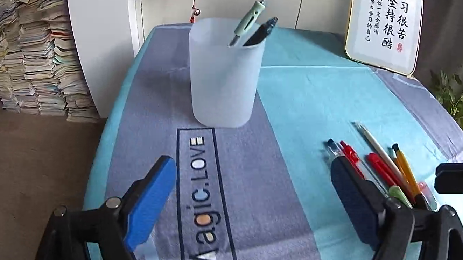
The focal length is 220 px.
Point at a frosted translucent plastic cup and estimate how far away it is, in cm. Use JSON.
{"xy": [224, 74], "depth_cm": 17.9}
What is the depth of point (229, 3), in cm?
61.5
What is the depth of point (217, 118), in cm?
21.3
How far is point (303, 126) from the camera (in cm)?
24.0
